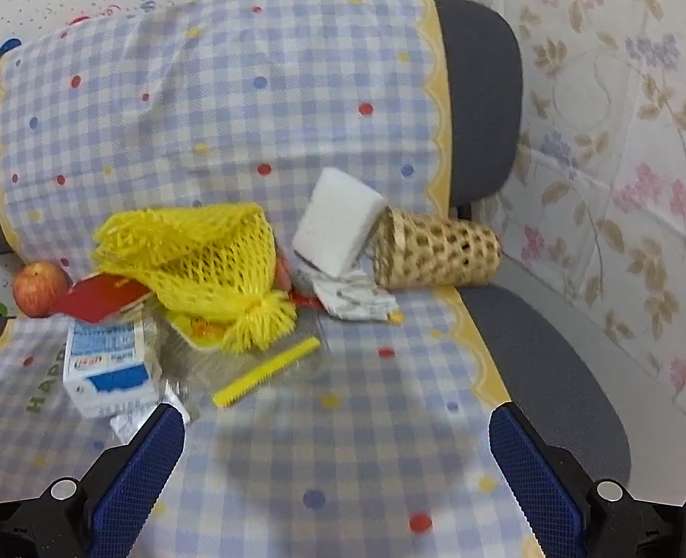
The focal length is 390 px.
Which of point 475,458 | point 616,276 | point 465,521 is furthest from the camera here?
point 616,276

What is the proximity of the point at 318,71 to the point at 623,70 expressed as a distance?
368 millimetres

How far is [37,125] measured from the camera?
0.32m

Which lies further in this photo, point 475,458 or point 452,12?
point 452,12

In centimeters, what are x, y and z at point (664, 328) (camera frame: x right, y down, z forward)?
(40.0, 5.4, 35.2)

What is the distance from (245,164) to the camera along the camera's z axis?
1.308ft

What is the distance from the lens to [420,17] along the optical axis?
36.5 centimetres

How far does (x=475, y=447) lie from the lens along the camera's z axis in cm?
25.9

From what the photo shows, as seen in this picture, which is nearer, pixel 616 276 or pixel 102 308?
pixel 102 308

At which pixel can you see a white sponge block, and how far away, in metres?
(337,228), 0.404 metres

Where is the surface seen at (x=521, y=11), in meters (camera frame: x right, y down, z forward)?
(0.262, -0.397, 0.421)

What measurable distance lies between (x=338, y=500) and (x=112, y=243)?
0.24 metres

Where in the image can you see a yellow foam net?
(199, 263)

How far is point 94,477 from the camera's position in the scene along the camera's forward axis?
0.06 metres

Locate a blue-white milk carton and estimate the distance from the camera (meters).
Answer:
[112, 360], 0.228 meters

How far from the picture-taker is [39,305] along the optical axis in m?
0.37

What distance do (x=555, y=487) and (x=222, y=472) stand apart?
0.23 m

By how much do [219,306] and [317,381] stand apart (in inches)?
4.21

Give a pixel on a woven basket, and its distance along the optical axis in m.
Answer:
(434, 253), 0.397 m

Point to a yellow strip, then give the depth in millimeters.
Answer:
(268, 372), 288 millimeters

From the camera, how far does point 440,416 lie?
287 mm

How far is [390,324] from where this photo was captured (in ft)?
1.27

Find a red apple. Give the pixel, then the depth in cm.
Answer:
(40,288), 37.3 cm
